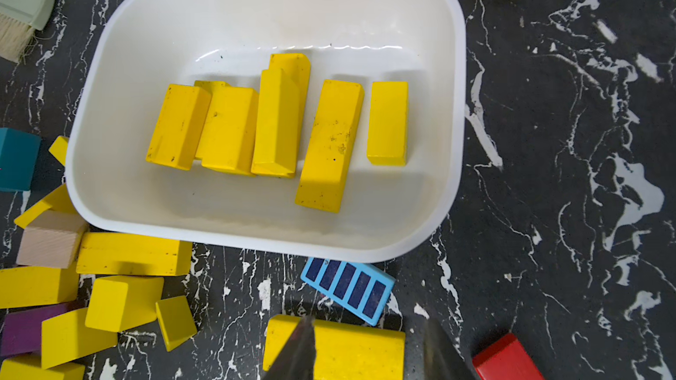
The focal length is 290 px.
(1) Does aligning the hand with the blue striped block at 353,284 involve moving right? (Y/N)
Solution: N
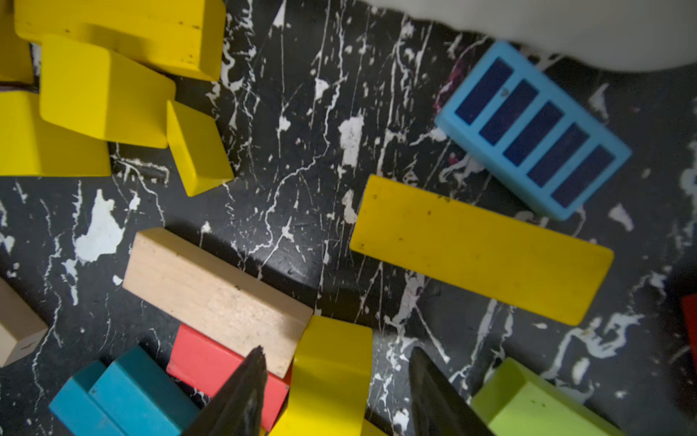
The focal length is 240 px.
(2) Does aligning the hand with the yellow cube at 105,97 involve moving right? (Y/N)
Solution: N
